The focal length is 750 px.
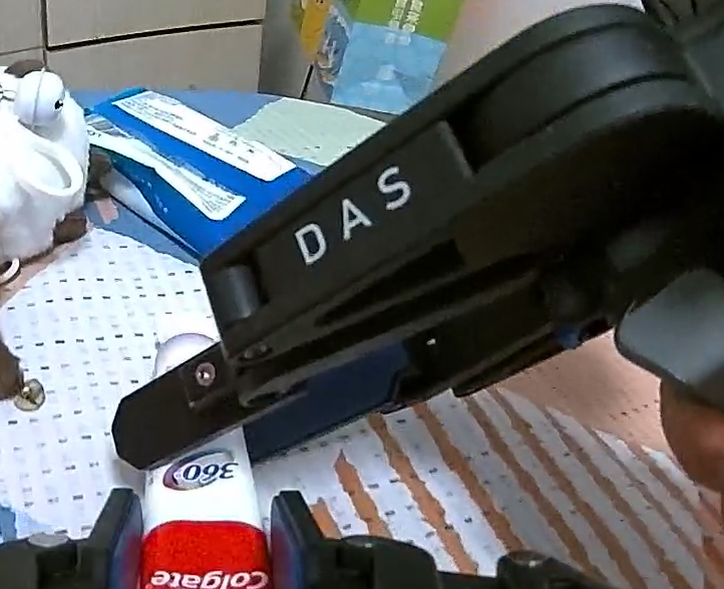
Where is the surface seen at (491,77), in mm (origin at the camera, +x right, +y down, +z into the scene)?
(19, -30, 101)

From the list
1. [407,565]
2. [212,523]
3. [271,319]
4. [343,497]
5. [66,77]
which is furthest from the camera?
[66,77]

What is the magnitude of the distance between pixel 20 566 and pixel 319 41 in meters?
0.762

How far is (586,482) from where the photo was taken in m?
0.225

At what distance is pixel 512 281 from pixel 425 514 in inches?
3.86

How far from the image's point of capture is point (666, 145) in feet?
0.329

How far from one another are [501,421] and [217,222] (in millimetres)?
125

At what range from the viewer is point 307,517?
124mm

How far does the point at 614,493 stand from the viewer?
22.3cm

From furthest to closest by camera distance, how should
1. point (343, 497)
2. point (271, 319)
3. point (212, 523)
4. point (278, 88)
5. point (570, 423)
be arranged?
point (278, 88) > point (570, 423) > point (343, 497) > point (212, 523) > point (271, 319)

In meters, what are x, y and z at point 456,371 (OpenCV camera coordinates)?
(0.025, 0.020, 0.193)

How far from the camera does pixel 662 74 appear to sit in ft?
0.312

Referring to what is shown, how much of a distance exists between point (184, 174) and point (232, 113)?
143 mm

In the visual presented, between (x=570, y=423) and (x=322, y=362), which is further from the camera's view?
(x=570, y=423)

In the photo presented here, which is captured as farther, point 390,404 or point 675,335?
point 390,404

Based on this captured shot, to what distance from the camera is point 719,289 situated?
4.56 inches

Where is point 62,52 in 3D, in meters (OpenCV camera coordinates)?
(-0.392, -0.335, 0.920)

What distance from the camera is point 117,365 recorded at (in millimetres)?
225

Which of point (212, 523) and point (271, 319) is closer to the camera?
point (271, 319)

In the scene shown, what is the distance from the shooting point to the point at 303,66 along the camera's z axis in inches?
43.59

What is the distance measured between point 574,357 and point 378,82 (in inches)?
20.38

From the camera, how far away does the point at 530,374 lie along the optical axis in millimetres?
265

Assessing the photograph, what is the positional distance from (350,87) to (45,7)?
0.449 m
